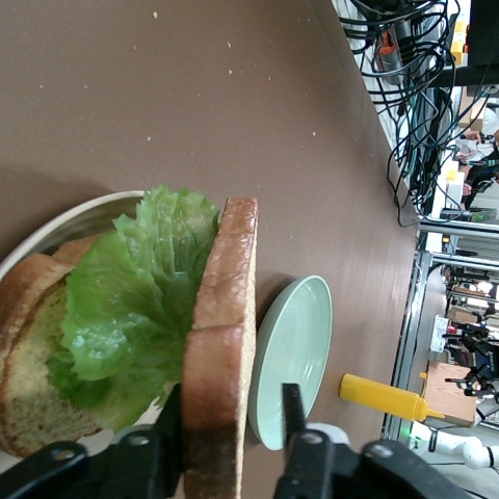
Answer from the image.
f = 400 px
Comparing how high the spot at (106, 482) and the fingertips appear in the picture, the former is lower.
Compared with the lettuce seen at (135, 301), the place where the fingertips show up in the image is lower.
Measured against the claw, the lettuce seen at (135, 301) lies left.
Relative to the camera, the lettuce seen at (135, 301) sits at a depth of 16.0 centimeters.
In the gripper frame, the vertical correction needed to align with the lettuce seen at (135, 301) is 4.3 centimeters up.
